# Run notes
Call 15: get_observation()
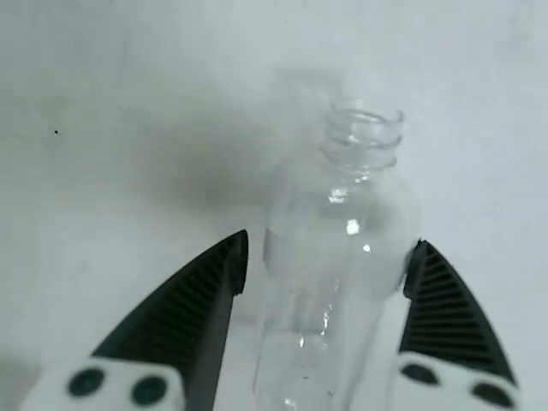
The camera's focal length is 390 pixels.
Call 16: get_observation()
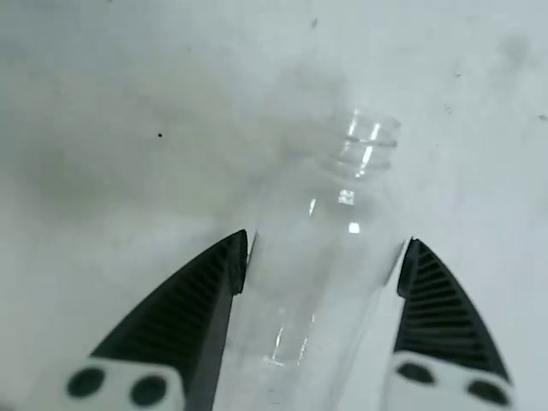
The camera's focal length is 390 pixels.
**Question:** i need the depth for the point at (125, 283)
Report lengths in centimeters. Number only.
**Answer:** 14.5

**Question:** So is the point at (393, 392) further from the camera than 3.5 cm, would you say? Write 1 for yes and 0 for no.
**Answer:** 1

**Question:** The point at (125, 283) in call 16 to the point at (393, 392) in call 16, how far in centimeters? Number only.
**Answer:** 10.7

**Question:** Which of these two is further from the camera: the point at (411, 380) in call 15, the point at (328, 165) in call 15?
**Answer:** point at (328, 165) in call 15

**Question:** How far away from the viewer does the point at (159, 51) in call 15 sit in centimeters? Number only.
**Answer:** 11.6

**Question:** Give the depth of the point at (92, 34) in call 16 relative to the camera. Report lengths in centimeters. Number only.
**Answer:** 11.5

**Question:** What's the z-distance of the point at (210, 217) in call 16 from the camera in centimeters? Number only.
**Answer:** 13.7

